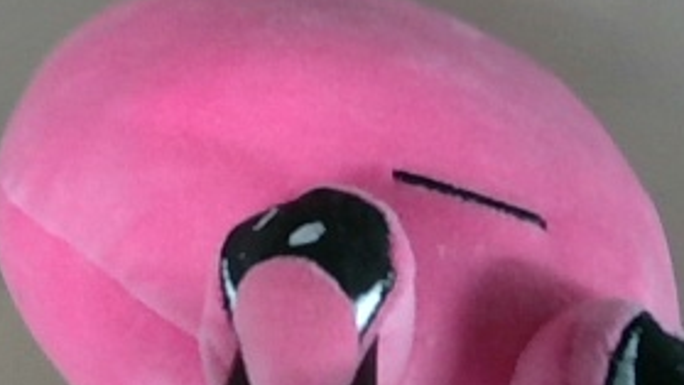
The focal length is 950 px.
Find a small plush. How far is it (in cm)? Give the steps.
Location: (278, 170)
Edges: (9, 282), (671, 272)
Size in the image = √((671 - 9)² + (282 - 272)²) = 662 px
Actual size ≈ 14.5 cm
Depth = focal length × actual size / size in the image = 950 × 14.5 / 662 = 20.8 cm
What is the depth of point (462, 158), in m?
0.198
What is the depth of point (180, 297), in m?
0.178
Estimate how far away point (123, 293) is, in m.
0.183
